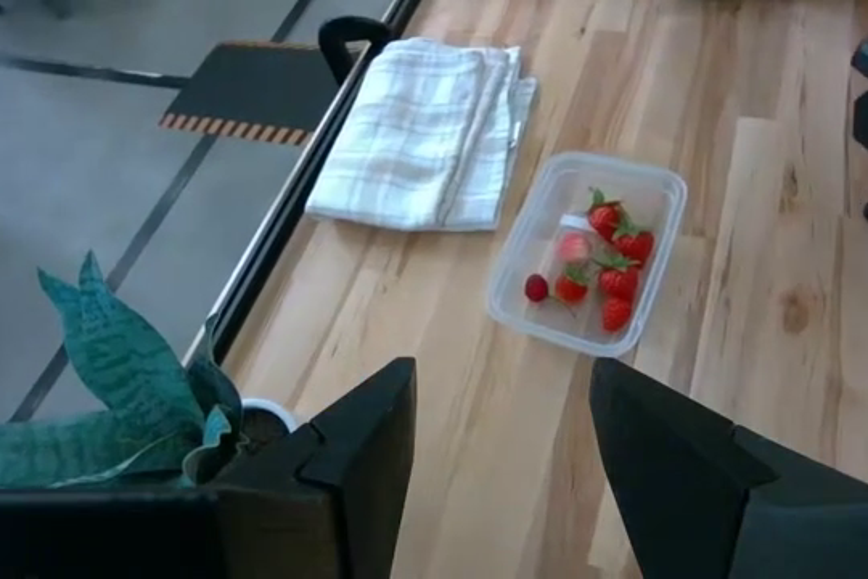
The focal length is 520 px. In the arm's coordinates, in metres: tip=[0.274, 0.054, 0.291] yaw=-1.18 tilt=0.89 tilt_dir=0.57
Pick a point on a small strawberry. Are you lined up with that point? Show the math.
Small strawberry: at (618, 307)
Going straight down, the gripper lands at: (575, 531)
Error right in the picture ≈ 0.051 m
Error up in the picture ≈ 0.162 m
Picture right, in the arm's axes = (cos(yaw), sin(yaw)) = (cos(-1.18), sin(-1.18)) = (0.381, -0.925)
Picture up, in the arm's axes = (-sin(yaw), cos(yaw)) = (0.925, 0.381)
Move = error right · picture right + error up · picture up = 0.051 · (0.381, -0.925) + 0.162 · (0.925, 0.381) = (0.169, 0.015) m
New position = tip + move = (0.274, 0.054) + (0.169, 0.015) = (0.443, 0.069) m
Distance to move = √(0.169² + 0.015²) = 0.170 m
Lined up (within 0.02 m)? 0.170 ≥ 0.02, so no
